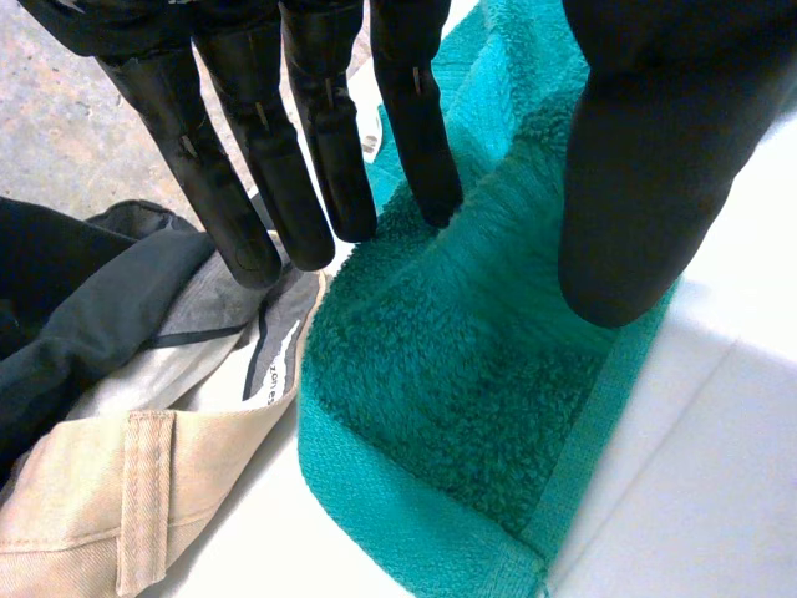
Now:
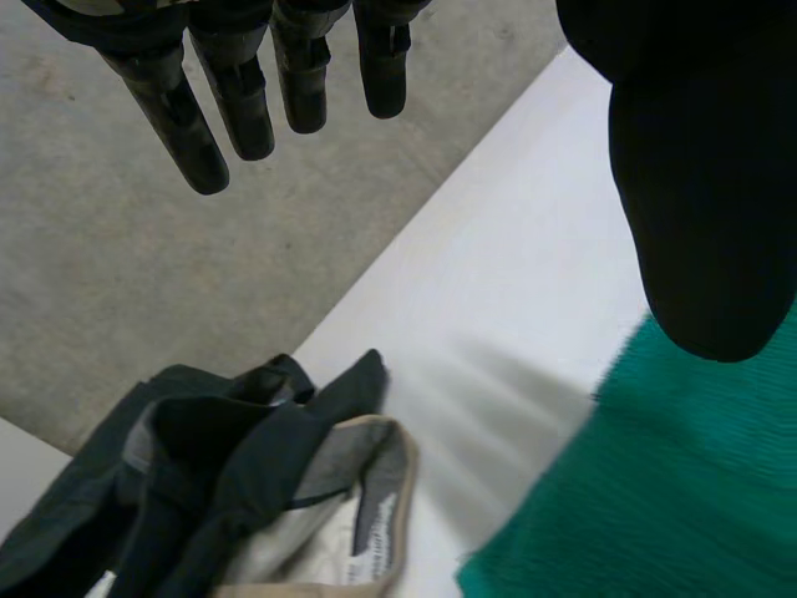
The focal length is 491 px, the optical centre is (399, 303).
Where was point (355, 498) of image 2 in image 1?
[252, 343]
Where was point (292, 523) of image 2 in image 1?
[158, 368]
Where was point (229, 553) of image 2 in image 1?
[60, 400]
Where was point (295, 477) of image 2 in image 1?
[163, 307]
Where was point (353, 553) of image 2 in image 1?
[245, 398]
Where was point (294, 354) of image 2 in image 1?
hidden
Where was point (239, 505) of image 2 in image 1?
[75, 335]
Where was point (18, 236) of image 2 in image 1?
out of view
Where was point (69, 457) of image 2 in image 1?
out of view
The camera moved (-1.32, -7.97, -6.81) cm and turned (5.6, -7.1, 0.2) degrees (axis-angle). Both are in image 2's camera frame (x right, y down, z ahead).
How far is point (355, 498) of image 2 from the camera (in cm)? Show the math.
Match in image 1: (252, 343)
Lens distortion: small
Without the rotation = (252, 343) rotated by (-5.6, 7.1, -0.2) degrees = (315, 390)
Parallax in y = 390 - 498 = -108 px
Pixels from centre = 390 - 303 = 87 px
Depth = (focal length * move down - pixels from centre * move ahead) / parallax = (491 * (-7.97) - 87 * (-6.81)) / (-108) = (-3913.27 - (-592.47)) / (-108) = -3320.8 / (-108) = 30.7 cm
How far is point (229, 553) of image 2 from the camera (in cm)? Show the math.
Match in image 1: (60, 400)
Lens distortion: small
Without the rotation = (60, 400) rotated by (-5.6, 7.1, -0.2) degrees = (137, 443)
Parallax in y = 443 - 553 = -110 px
Pixels from centre = 443 - 303 = 140 px
Depth = (focal length * move down - pixels from centre * move ahead) / parallax = (491 * (-7.97) - 140 * (-6.81)) / (-110) = (-3913.27 - (-953.4)) / (-110) = -2959.87 / (-110) = 26.9 cm
